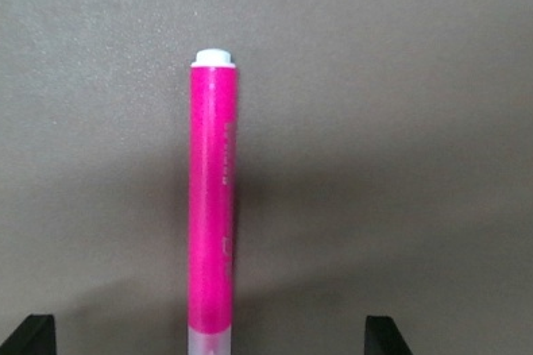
Estimate depth: the pink marker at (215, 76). [millimetres] Return JSON. Answer: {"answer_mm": 170}
Which vertical adjustment, up or down in the camera picture, aims the jaws straight at the pink marker? Return JSON. Answer: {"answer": "up"}
